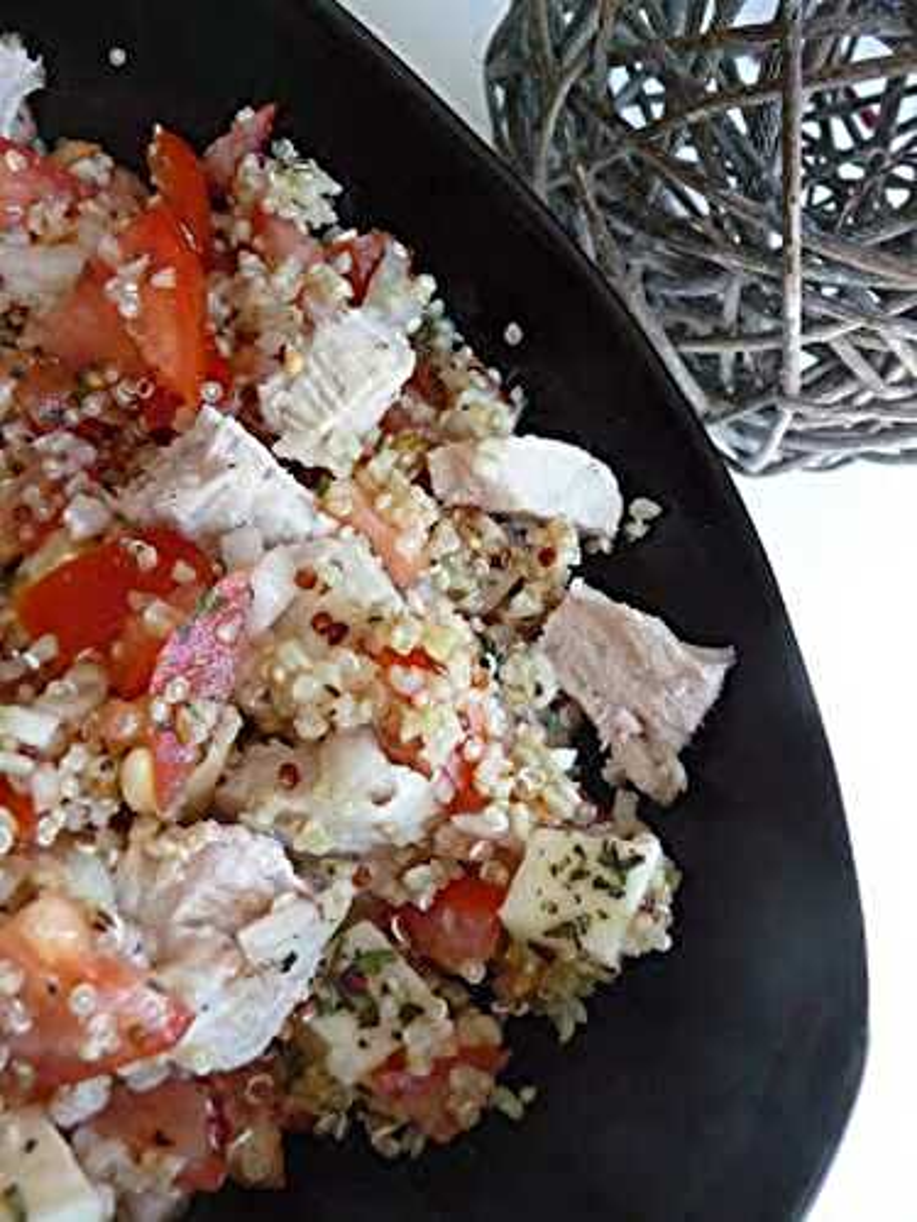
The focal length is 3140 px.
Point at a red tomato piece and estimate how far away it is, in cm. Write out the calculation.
Position in the image: (169, 301)
Endpoints: (152, 206), (187, 402)
Size in the image = sqrt((187 - 152)^2 + (402 - 206)^2) = 199 px
True size ≈ 2.5 cm
Depth = focal length * true size / size in the image = 3140 * 2.5 / 199 = 39.4 cm
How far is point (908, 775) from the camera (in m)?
0.476
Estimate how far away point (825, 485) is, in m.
0.486
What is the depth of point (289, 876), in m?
0.370
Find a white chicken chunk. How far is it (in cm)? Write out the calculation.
Position in the image: (226, 934)
Endpoints: (189, 827), (265, 1047)
Size in the image = sqrt((265 - 189)^2 + (1047 - 827)^2) = 233 px
True size ≈ 2.7 cm
Depth = focal length * true size / size in the image = 3140 * 2.7 / 233 = 36.4 cm
